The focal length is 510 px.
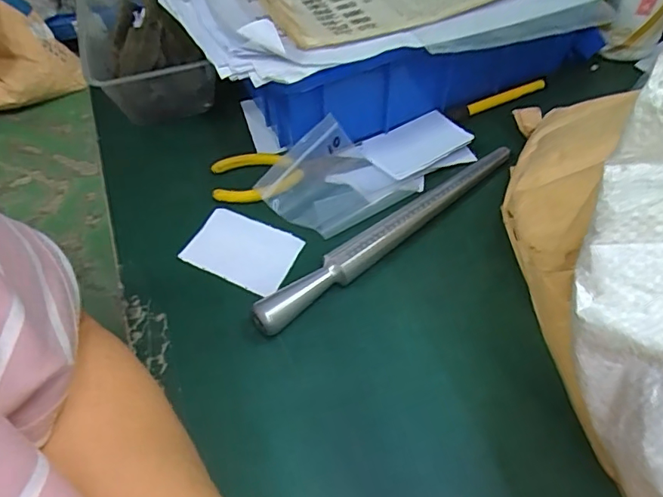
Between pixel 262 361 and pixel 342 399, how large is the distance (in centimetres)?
5.5

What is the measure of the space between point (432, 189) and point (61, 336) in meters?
0.259

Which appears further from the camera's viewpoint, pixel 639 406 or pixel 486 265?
pixel 486 265

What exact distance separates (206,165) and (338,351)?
199mm

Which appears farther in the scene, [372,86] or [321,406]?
[372,86]

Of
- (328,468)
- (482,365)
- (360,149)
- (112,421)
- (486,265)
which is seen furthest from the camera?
(360,149)

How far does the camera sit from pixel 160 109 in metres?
0.447

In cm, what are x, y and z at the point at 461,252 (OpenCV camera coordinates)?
(9.1, 0.3, 35.7)

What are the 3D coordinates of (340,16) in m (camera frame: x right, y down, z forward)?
(0.006, -0.167, 0.367)

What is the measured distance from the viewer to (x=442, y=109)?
1.408 ft

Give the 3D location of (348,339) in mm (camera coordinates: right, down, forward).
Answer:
(11, 58, 326)

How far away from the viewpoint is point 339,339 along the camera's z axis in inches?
12.84

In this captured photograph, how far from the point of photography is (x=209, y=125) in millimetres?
459

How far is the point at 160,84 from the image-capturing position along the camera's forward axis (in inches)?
16.56

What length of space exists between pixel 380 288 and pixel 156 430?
0.164 metres

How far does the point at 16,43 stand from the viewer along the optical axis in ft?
6.965

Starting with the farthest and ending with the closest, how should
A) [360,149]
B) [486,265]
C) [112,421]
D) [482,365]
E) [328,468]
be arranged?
1. [360,149]
2. [486,265]
3. [482,365]
4. [328,468]
5. [112,421]

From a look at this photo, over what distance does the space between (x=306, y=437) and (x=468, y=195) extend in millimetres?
214

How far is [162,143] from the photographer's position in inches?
17.49

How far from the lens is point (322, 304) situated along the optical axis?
1.112ft

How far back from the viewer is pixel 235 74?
1.091ft

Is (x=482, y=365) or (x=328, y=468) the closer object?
(x=328, y=468)

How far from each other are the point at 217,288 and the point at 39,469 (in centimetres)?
17.9
